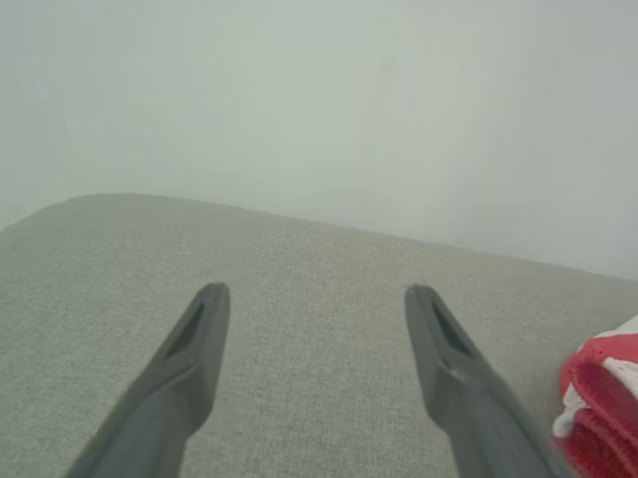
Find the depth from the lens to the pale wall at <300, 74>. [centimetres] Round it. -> 56 cm
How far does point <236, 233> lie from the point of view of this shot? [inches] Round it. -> 15 in
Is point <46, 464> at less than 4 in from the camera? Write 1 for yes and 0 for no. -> 0
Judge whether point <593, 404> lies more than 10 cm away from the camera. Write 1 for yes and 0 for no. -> 1
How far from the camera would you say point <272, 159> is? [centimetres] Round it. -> 60 cm
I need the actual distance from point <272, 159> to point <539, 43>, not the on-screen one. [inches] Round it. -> 13 in
